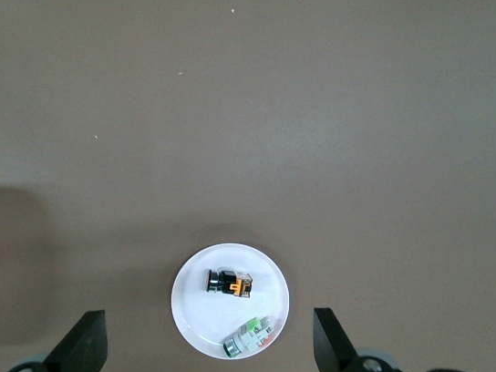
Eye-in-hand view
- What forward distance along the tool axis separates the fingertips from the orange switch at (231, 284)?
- 35.1 cm
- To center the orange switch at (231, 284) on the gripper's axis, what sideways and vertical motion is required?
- right by 1.2 cm; down by 12.6 cm
